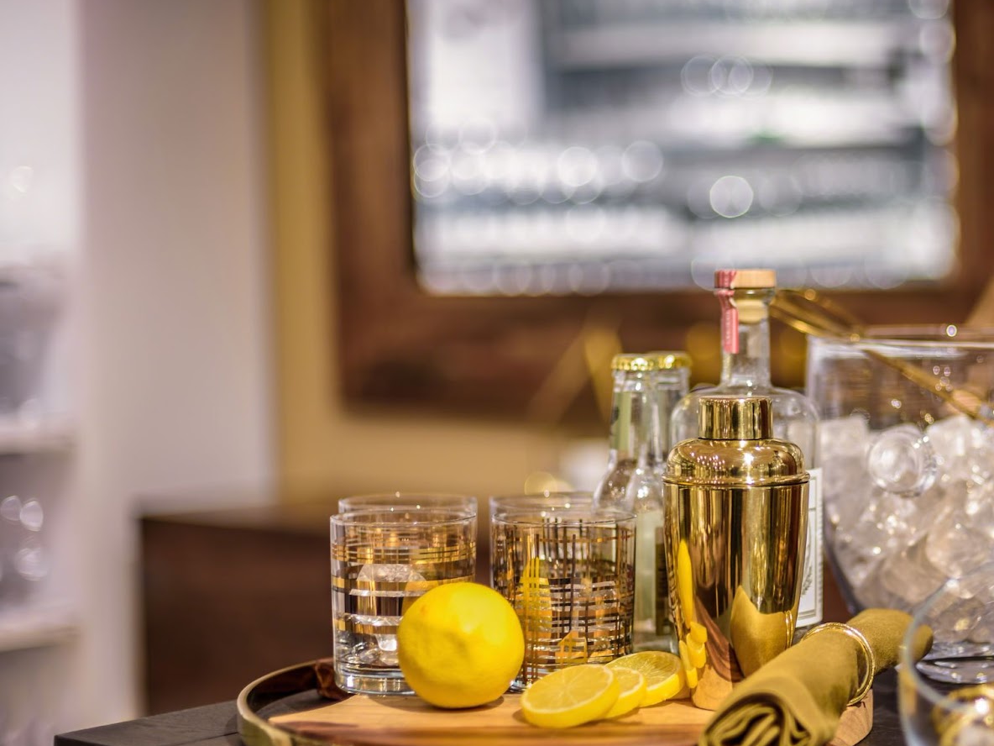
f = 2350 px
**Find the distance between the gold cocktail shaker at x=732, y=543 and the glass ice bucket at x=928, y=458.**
about 0.21 metres

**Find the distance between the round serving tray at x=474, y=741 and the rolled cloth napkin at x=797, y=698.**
about 0.20 metres

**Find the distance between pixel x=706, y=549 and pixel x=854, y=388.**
about 0.27 metres

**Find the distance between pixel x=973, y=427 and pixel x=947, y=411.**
about 0.03 metres

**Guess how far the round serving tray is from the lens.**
about 1.39 metres

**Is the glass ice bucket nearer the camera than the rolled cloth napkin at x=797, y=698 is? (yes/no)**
no

